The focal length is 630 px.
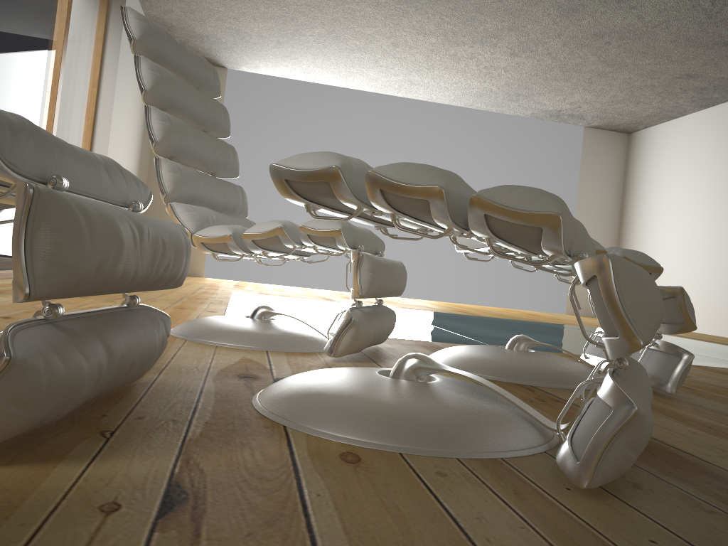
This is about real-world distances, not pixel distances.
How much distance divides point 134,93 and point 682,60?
5.01 metres

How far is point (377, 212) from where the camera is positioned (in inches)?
41.5

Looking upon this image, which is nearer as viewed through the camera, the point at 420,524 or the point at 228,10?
the point at 420,524

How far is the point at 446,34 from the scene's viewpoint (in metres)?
5.64

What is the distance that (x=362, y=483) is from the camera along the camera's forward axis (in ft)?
2.41

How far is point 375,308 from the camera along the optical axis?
201 cm

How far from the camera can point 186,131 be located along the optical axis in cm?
196

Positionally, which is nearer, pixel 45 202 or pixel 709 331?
pixel 45 202

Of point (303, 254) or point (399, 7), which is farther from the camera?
point (399, 7)

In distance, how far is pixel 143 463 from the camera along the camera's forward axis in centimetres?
72

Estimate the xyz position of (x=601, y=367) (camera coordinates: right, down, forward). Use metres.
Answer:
(0.74, 0.35, 1.96)

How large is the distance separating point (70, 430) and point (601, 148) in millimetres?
8340

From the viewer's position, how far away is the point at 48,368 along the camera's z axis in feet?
2.30

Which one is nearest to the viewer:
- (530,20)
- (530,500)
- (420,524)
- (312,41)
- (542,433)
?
(420,524)

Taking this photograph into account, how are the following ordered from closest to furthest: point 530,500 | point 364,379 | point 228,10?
point 530,500, point 364,379, point 228,10

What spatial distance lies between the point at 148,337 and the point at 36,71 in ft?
11.0

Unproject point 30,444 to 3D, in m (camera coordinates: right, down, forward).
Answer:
(-0.39, 0.23, 0.75)

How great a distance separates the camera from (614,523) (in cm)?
69

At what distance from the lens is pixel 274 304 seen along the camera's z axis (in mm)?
3798

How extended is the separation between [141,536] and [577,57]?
6103 millimetres

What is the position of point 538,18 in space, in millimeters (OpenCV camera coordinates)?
(1411, -1908, 5095)

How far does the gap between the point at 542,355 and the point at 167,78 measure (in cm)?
140

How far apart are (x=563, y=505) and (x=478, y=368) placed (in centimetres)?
99
